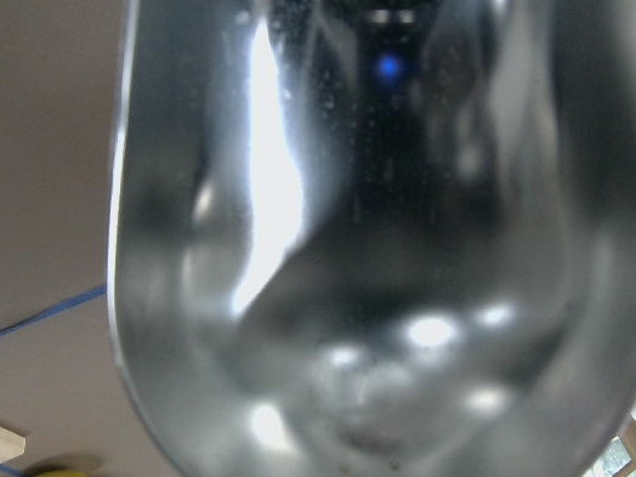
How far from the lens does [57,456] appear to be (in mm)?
597

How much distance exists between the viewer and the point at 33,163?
0.33m

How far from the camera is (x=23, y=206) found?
352 millimetres

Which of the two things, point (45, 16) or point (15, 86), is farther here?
point (15, 86)

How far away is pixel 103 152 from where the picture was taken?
33.6 cm

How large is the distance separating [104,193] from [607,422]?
0.30 m

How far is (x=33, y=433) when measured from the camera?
0.55m

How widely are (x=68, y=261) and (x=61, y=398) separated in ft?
0.63

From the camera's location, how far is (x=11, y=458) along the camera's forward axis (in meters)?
0.54

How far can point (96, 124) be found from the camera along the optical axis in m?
0.32

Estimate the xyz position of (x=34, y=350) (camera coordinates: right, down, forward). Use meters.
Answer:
(-0.231, 0.091, 0.458)

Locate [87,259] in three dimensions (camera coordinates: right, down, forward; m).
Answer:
(-0.162, 0.015, 0.398)

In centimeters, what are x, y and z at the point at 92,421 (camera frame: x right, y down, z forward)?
(-22.4, 18.2, 55.9)

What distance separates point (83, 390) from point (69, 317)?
113mm

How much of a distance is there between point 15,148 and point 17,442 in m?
0.35

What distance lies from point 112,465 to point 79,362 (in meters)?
0.22

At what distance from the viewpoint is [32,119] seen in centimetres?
31.0

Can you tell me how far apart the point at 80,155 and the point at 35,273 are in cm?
11.2

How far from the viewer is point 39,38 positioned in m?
0.28
